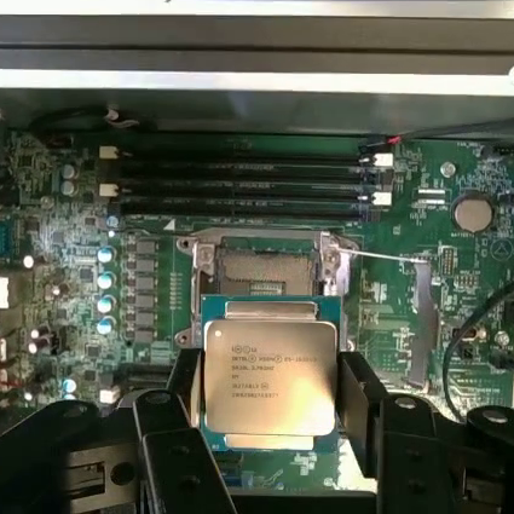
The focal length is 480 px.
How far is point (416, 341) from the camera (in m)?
0.27
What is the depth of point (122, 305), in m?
0.28
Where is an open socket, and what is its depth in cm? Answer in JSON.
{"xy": [264, 266], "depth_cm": 26.9}
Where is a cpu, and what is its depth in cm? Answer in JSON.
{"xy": [269, 379], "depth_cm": 14.0}
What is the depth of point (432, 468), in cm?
7.9
